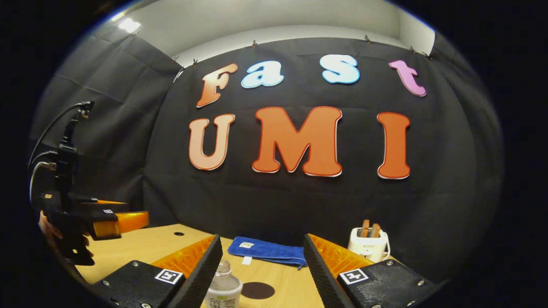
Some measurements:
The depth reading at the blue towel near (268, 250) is 40.2 cm.
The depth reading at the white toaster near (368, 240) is 27.8 cm.
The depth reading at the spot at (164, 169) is 67.4 cm.
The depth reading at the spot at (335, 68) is 55.4 cm.
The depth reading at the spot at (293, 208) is 47.7 cm.
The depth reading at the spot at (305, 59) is 60.6 cm.
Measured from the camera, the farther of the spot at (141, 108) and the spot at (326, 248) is the spot at (141, 108).
